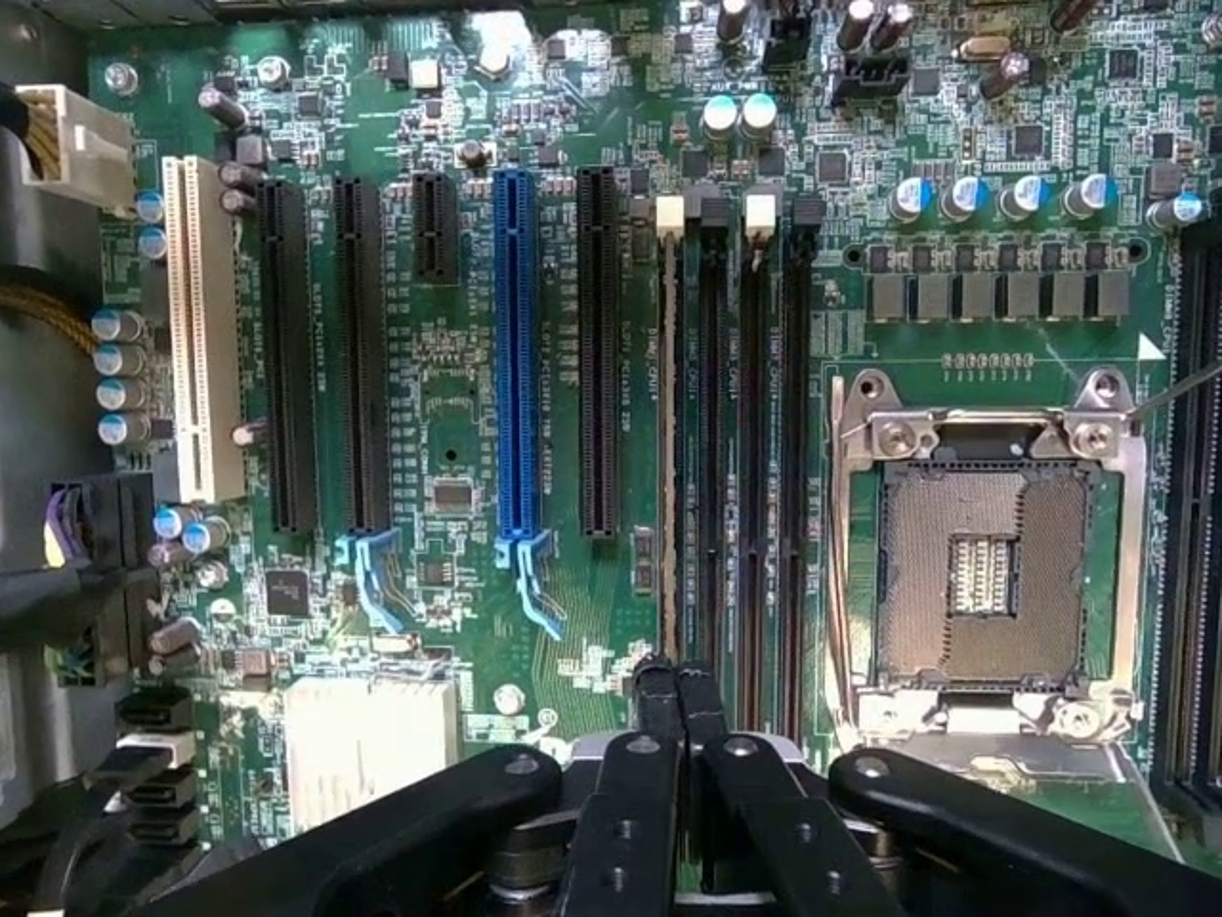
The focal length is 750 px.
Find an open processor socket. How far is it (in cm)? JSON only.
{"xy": [990, 575], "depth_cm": 18.7}
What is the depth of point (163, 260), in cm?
19.3
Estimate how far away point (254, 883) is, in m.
0.075
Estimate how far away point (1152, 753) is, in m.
0.188
